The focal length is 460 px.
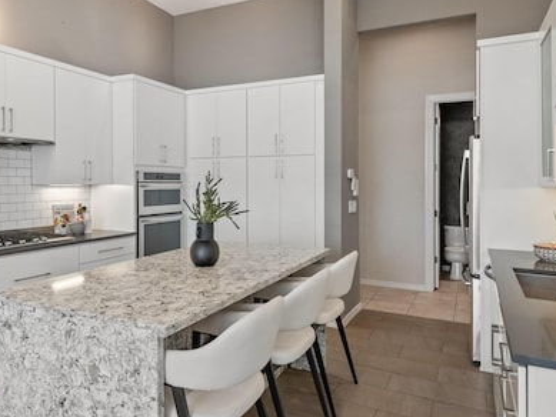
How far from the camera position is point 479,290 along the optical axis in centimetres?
332

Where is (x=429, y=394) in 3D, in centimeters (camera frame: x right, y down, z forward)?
(92, 115, 291)

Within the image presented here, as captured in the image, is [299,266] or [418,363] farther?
[418,363]

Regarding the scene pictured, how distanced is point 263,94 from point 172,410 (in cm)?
345

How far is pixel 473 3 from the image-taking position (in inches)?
170

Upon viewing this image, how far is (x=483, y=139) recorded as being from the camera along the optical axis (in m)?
3.26

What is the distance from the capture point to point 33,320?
1576 mm

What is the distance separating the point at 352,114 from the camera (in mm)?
4534

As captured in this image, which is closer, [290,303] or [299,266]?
[290,303]

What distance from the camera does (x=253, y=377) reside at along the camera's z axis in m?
1.83

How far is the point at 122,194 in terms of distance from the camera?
414 centimetres

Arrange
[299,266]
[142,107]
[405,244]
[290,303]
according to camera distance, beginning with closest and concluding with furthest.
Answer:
[290,303], [299,266], [142,107], [405,244]

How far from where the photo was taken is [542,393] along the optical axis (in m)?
1.19

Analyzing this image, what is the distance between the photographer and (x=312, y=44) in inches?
193

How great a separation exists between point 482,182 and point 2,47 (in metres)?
3.50

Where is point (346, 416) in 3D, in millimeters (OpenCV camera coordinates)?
(377, 1170, 2593)

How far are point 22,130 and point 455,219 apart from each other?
5.79 meters

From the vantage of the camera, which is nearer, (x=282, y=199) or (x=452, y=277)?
(x=282, y=199)

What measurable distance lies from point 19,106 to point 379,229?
4.31m

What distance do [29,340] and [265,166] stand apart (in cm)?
313

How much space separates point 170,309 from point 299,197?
287cm

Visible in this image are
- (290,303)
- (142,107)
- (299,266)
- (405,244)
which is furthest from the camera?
(405,244)

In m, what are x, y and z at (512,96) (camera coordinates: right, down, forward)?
(1.52, -0.73, 3.21)
